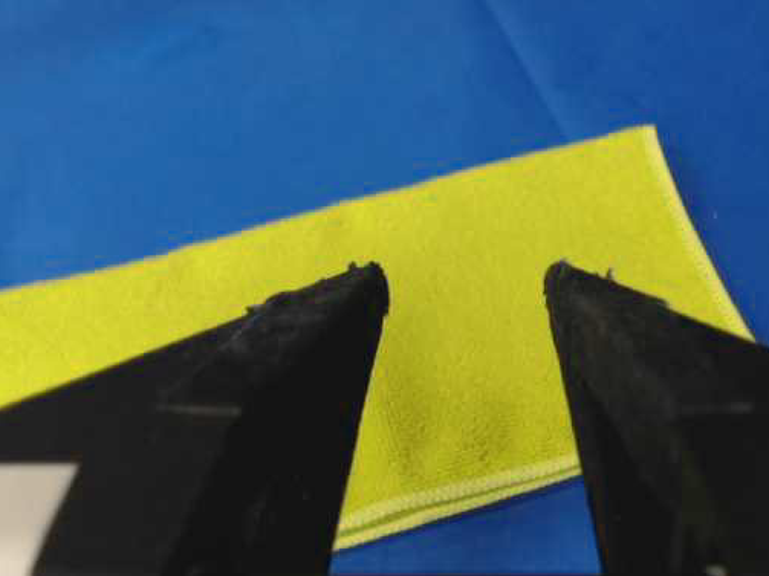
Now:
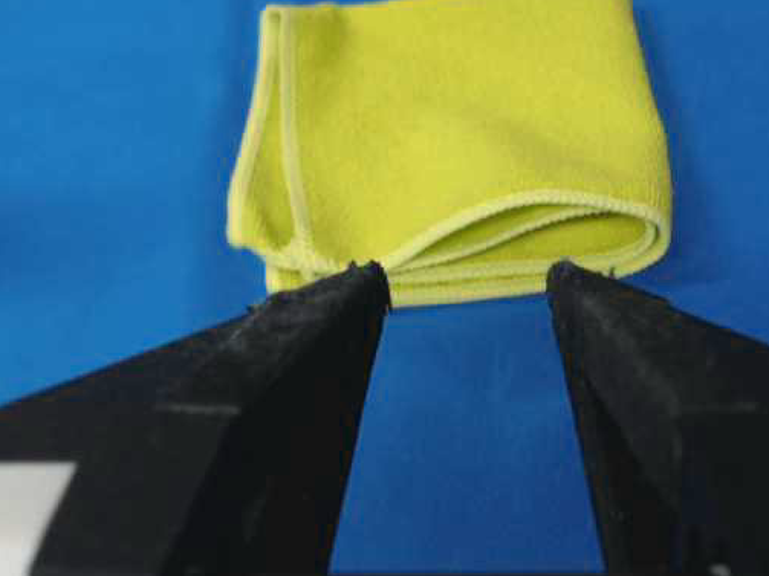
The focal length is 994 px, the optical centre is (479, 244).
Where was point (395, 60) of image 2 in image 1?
[89, 313]
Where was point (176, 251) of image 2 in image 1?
out of view
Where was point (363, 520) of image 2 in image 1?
out of view
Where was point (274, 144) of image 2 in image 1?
out of view
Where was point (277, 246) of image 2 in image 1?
out of view
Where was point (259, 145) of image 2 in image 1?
out of view
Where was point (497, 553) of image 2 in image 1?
out of view
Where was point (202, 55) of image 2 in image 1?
out of view
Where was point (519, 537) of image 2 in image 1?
out of view
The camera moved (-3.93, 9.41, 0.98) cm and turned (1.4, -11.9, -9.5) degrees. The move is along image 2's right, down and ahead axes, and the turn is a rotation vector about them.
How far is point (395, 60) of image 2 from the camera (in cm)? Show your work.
Same point in image 1: (89, 313)
Lens distortion: small
Corrected for the turn = (89, 313) rotated by (-1.4, 11.9, 9.5) degrees = (304, 288)
Parallax in y = 288 − 60 = 228 px
Pixels from centre = 288 − 244 = 44 px
Depth = (focal length × move down − pixels from centre × move ahead) ÷ parallax = (994 × 9.41 − 44 × 0.98) ÷ 228 = (9353.54 − 43.12) ÷ 228 = 9310.42 ÷ 228 = 40.8 cm
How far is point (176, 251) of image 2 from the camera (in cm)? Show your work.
Same point in image 1: out of view, so can't triangulate
Depth by eye ≈ 37.5 cm
